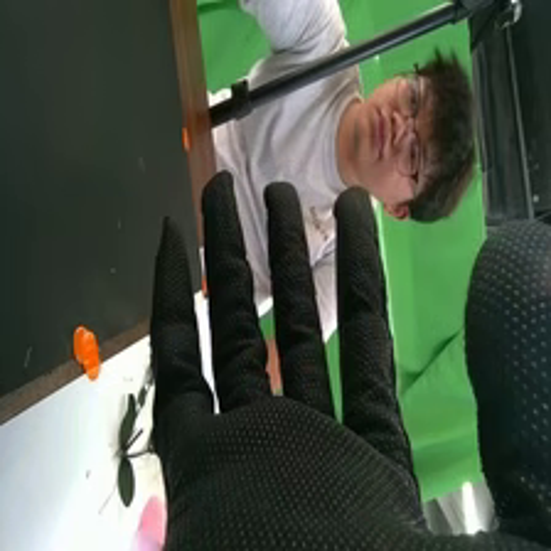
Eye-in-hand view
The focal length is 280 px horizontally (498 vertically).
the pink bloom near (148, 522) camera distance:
20.5cm
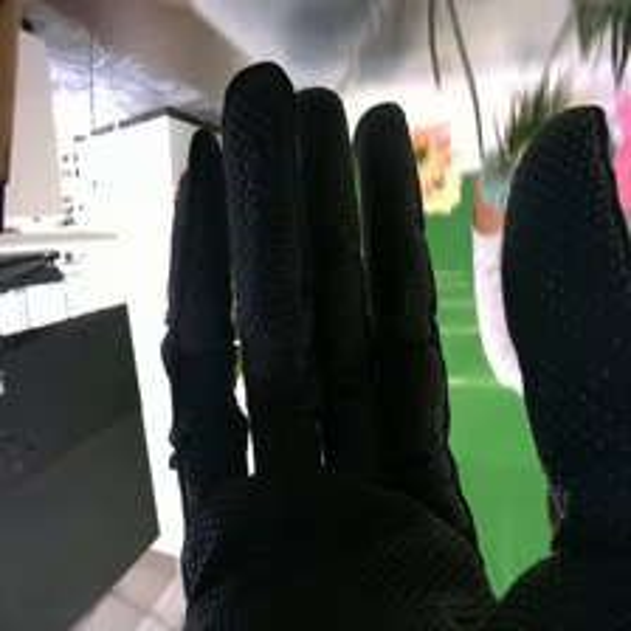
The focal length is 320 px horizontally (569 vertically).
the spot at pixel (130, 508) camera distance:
76.5cm
